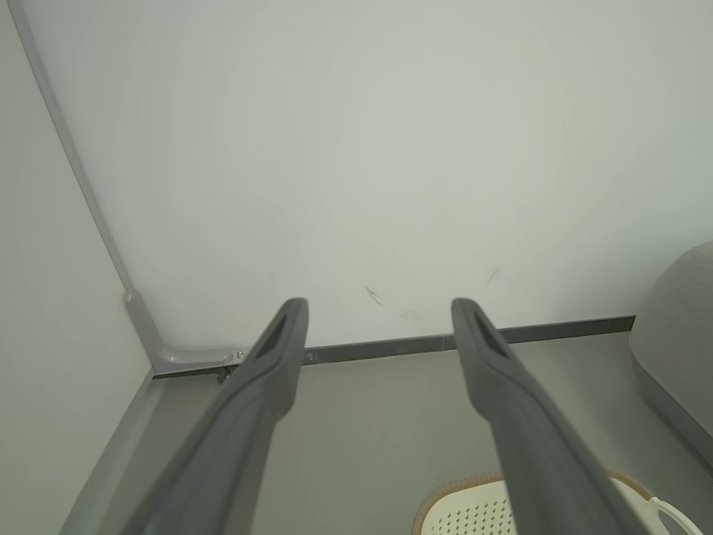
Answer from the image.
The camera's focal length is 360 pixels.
Checking the point at <475, 279> against the point at <143, 66>, the farther from the camera turns out to be the point at <475, 279>.
Between the point at <219, 310> and the point at <45, 18>, the one more in the foreground is the point at <45, 18>.
How much farther the point at <327, 274> is than the point at <479, 426> from the camera: twelve centimetres.
